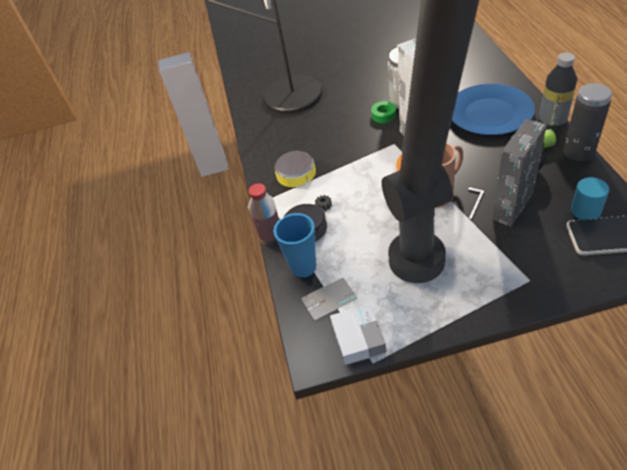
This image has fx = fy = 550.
**does pixel x=592, y=128 exceed 40 centimeters in distance from the camera**
Yes

**does the box near x=518, y=171 exceed 120 centimeters in distance from the camera**
No

**does the can near x=295, y=168 exceed 70 centimeters in distance from the camera**
Yes

**does the plate near x=492, y=109 exceed 70 centimeters in distance from the camera**
Yes

**does the card near x=329, y=298 exceed 58 centimeters in distance from the camera**
Yes

**does pixel x=456, y=21 exceed 39 centimeters in distance from the camera**
Yes

**Using depth, how far is the card near x=329, y=298 from the can near x=295, y=168?**
32.0 centimeters

**Compute the depth of pixel x=94, y=166 in camera coordinates.**
276.6 centimeters

